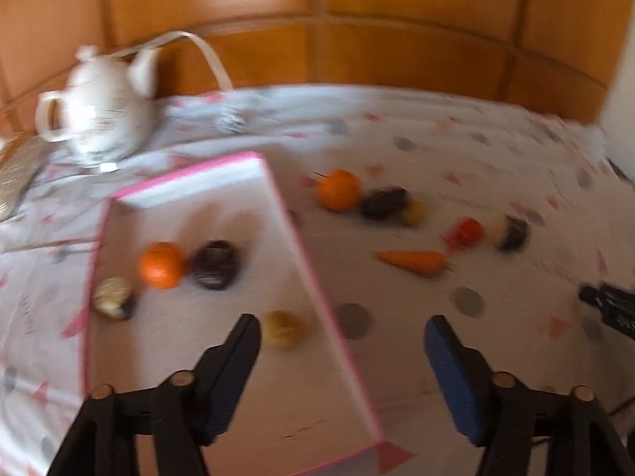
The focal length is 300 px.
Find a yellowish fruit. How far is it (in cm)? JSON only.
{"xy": [286, 329], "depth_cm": 18.6}
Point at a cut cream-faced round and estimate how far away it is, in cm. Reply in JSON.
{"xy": [114, 297], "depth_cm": 18.6}
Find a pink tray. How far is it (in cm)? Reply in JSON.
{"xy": [325, 309], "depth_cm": 18.9}
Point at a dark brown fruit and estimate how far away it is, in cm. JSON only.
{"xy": [216, 264], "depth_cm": 21.6}
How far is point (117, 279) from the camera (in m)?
0.197
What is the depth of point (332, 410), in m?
0.171
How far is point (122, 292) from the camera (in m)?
0.191
